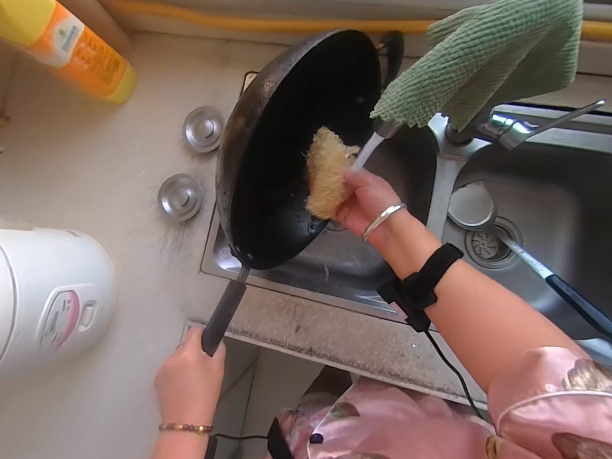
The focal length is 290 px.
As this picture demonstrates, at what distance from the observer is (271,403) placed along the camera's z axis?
1.059 metres

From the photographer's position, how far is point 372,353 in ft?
1.514

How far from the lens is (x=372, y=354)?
46.1 cm

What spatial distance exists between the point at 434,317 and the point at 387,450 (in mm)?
129

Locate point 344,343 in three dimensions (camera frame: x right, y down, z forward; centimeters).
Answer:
(6.2, 18.3, 46.7)

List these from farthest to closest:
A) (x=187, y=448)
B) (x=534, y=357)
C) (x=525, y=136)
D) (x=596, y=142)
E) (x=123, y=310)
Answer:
(x=123, y=310)
(x=596, y=142)
(x=525, y=136)
(x=187, y=448)
(x=534, y=357)

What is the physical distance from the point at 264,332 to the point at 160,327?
7.50 inches

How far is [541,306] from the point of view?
21.11 inches

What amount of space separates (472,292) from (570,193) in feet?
1.526

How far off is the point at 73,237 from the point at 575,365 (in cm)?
66.3

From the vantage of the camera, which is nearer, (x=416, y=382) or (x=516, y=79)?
(x=516, y=79)

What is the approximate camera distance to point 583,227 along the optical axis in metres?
0.539

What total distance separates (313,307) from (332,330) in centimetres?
4.7

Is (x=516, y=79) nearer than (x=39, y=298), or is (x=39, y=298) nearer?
(x=516, y=79)

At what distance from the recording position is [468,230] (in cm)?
60.9

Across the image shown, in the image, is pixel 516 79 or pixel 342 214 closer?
pixel 516 79

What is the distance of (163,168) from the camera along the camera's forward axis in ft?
1.788

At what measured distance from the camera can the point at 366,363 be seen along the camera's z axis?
461 mm

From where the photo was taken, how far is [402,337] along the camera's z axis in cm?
46.0

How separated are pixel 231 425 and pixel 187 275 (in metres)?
0.893

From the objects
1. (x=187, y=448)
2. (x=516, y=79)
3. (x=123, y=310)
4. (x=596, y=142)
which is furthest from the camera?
(x=123, y=310)

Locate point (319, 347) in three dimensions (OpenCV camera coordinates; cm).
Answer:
(2.1, 19.4, 47.5)

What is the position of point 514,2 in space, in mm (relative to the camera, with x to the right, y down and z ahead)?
(134, -146, 185)
